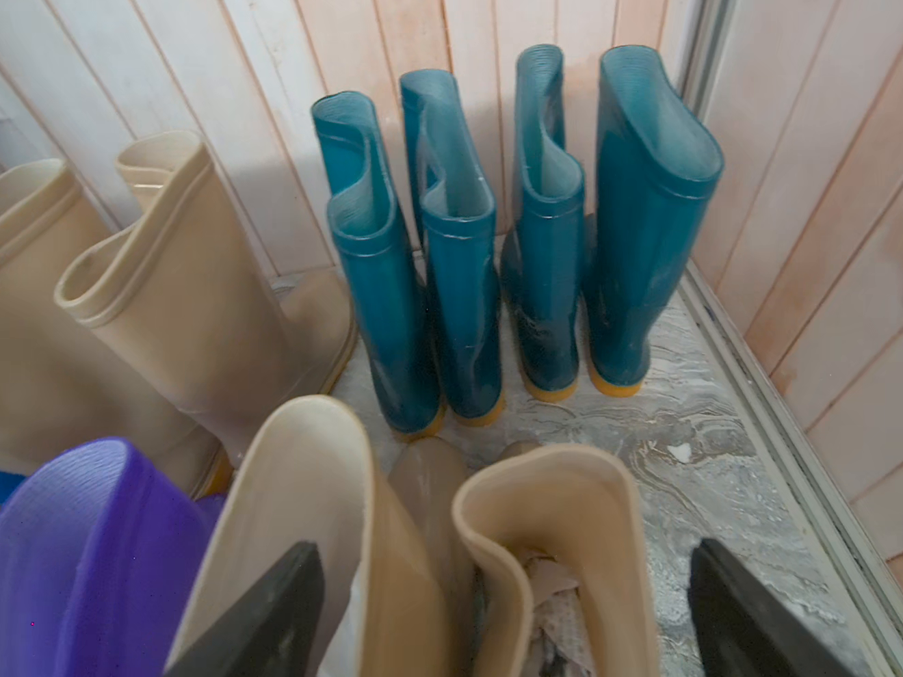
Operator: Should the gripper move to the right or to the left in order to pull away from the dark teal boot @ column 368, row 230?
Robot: Right
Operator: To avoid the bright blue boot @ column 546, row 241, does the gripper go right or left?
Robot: Left
